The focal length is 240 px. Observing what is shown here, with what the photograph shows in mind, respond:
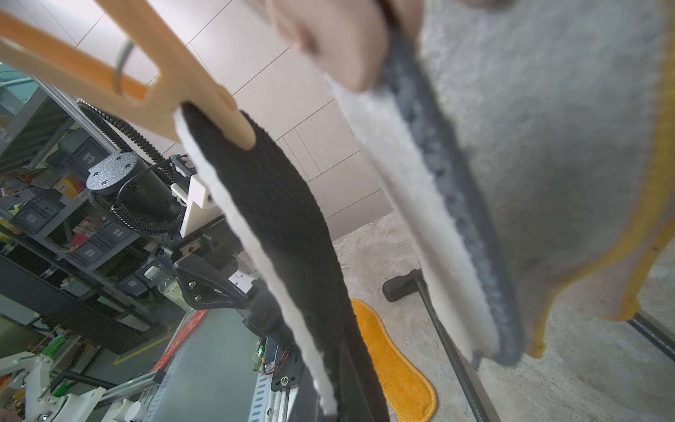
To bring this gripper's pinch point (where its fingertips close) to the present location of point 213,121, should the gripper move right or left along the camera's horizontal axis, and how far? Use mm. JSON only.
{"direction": "left", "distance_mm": 36}

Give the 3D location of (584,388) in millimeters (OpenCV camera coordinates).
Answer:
(279, 165, 254)

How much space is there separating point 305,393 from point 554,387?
13.96 inches

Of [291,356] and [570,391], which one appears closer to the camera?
[570,391]

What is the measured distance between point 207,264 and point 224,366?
1.485ft

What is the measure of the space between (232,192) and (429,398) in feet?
1.23

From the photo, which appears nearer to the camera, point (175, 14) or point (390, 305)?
point (390, 305)

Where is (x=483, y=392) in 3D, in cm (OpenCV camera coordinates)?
(19.7, 19.7, 29.5)

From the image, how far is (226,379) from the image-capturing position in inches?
22.06

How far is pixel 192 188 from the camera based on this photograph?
0.799 feet

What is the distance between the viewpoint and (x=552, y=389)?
0.27 meters

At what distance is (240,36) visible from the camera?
1.716 ft

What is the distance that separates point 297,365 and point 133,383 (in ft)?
2.25

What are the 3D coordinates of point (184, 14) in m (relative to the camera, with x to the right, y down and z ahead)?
(-0.308, -0.420, 0.509)

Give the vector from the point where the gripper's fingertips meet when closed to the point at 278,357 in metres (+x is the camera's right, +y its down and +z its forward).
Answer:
(-0.105, 0.216, 0.410)

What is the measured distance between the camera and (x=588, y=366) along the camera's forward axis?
26.4 cm

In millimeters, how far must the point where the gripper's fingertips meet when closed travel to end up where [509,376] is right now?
327

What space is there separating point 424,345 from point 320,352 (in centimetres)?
37.2

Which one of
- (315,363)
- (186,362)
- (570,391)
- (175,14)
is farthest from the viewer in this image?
(186,362)

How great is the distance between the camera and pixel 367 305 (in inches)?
18.92

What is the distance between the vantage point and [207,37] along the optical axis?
527 mm

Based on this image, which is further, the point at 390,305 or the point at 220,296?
the point at 390,305

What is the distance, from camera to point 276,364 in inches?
19.45

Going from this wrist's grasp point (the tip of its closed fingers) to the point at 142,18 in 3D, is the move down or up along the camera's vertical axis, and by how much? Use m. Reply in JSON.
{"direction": "up", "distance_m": 0.094}

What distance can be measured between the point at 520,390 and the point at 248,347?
1.780 feet

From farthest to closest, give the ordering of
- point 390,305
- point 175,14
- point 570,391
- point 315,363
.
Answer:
point 175,14, point 390,305, point 570,391, point 315,363

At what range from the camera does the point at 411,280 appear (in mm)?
445
